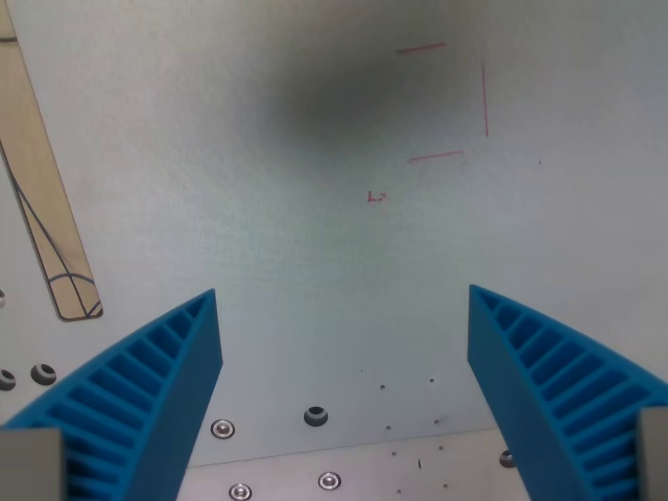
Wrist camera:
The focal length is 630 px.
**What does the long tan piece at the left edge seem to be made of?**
Wood

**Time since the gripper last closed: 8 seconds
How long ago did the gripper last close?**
8 seconds

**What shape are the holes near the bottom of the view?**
They are round.

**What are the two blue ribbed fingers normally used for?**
They are used for gripping and picking up objects.

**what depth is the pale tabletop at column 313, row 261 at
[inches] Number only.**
14.0

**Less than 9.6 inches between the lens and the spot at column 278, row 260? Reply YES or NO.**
NO

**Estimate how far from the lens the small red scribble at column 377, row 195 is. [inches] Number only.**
13.4

